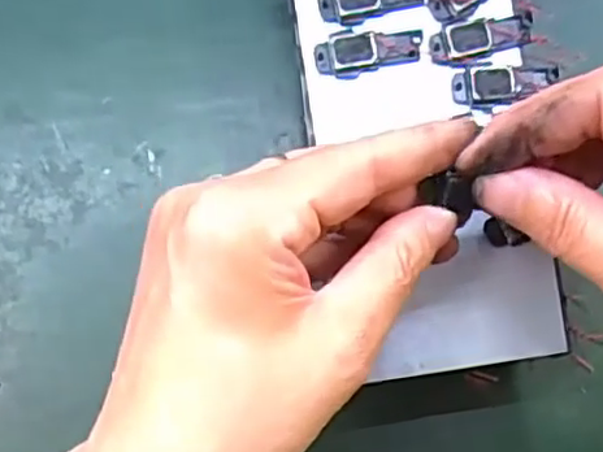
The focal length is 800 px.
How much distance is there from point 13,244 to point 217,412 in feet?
0.534

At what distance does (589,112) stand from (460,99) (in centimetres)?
8.6

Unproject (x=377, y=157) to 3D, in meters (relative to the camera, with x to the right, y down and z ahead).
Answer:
(0.021, -0.018, 0.215)

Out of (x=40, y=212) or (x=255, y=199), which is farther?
(x=40, y=212)

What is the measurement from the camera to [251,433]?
19.7cm

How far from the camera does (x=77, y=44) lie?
13.20 inches

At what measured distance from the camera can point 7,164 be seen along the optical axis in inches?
12.88

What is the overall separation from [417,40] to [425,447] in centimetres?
15.7

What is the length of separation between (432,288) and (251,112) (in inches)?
4.26

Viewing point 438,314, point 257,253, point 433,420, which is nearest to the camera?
point 257,253

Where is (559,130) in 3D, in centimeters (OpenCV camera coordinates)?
(7.1, -2.6, 21.7)

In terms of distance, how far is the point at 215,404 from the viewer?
193 mm

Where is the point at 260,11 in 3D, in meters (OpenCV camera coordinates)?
(-0.016, -0.087, 0.339)

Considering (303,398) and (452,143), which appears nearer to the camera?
(303,398)

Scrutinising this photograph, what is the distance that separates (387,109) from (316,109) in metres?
0.026

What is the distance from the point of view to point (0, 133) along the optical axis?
32.9cm

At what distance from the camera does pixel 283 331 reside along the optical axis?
20.2 centimetres

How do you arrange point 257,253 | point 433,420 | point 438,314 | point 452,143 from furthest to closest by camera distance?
point 433,420 > point 438,314 > point 452,143 > point 257,253

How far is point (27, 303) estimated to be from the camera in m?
0.318

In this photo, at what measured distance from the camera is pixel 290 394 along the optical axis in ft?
0.658

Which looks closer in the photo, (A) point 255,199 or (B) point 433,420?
(A) point 255,199

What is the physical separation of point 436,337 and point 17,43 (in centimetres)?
20.3

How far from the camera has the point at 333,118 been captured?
294 millimetres
